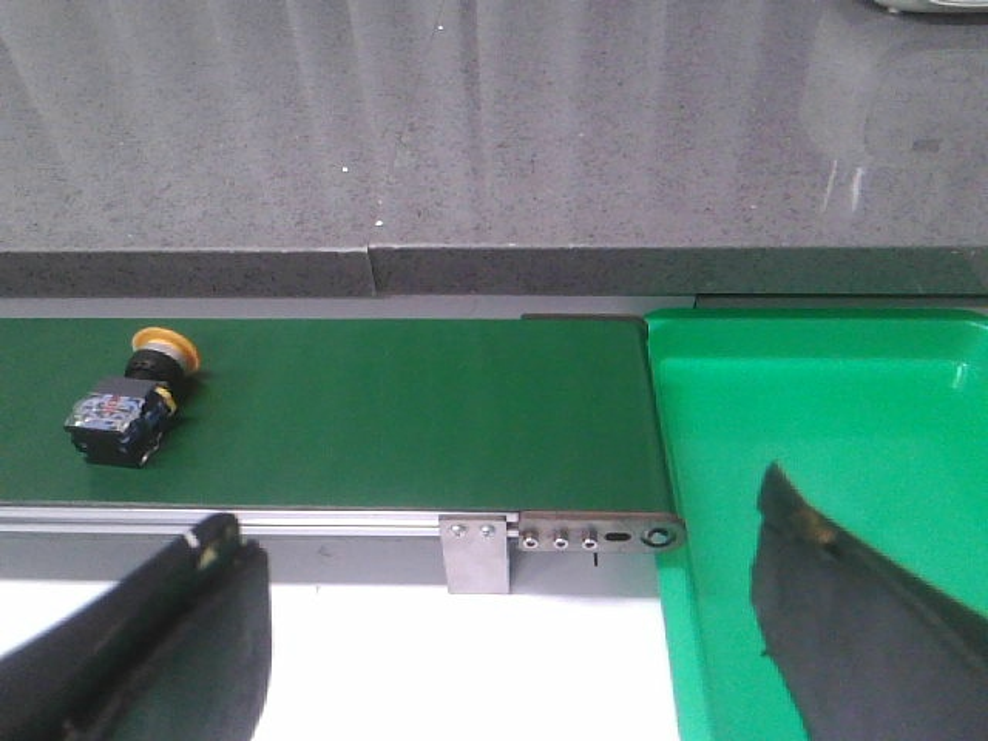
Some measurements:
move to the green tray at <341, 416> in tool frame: Left by 3.4 inches, down by 4.4 inches and forward by 11.2 inches.
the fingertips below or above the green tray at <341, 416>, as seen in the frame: Below.
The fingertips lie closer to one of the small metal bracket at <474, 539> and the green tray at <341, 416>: the small metal bracket.
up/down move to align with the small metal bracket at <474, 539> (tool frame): Down by 5.9 inches.
